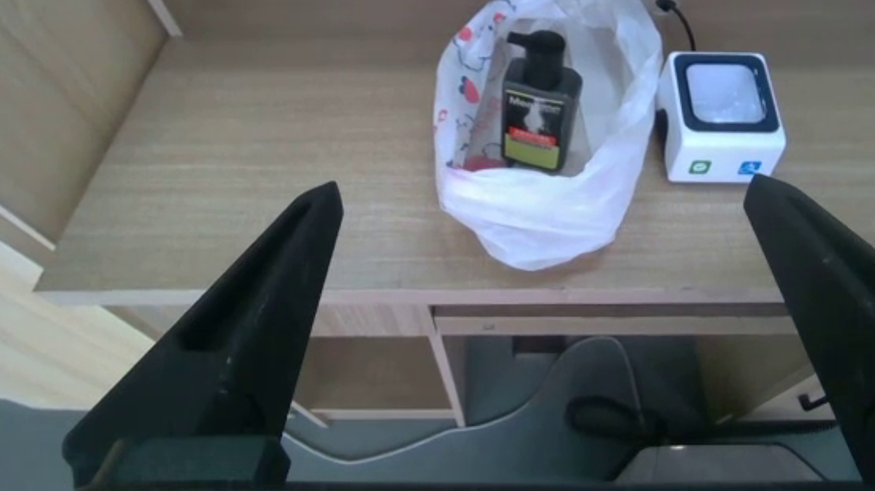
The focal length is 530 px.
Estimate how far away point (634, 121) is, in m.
0.462
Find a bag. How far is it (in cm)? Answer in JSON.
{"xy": [539, 217], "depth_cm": 38.2}
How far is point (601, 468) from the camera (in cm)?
96.8
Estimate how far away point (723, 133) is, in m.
0.441
